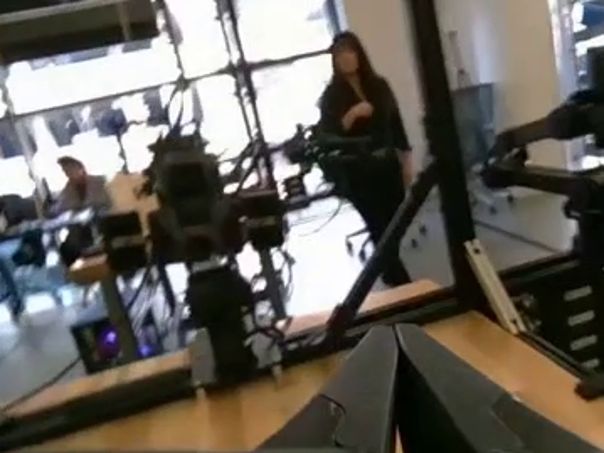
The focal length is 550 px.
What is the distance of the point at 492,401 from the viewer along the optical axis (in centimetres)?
6.9

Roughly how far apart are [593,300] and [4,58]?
15.745ft

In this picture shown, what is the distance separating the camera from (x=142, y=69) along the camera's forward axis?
14.993 feet

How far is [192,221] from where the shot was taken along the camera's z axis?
0.612 m

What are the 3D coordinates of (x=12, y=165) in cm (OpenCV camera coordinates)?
(-227.3, -47.0, 452.7)

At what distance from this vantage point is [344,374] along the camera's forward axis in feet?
0.263

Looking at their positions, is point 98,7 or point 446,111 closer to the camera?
point 446,111

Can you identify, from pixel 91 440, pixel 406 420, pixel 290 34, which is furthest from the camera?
pixel 290 34

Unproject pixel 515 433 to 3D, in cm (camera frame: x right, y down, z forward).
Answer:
(2.5, 2.4, 6.0)

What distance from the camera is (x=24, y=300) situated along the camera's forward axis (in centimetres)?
437.8

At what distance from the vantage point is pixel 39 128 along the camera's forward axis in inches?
178.59

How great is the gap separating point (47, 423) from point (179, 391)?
0.616 ft

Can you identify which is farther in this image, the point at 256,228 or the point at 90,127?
the point at 90,127

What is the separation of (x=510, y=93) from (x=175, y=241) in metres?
4.421

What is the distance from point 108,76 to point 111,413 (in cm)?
424.1

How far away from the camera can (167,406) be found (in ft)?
2.574

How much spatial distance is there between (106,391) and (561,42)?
169.17 inches

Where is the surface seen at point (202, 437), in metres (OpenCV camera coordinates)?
(-0.123, 0.263, 0.679)

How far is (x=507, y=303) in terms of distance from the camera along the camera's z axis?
75.3cm

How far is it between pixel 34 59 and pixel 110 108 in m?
0.671

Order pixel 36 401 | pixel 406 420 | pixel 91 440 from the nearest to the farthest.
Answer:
1. pixel 406 420
2. pixel 91 440
3. pixel 36 401

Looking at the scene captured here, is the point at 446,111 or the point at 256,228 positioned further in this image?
the point at 446,111

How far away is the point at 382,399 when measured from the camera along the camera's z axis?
0.232 feet
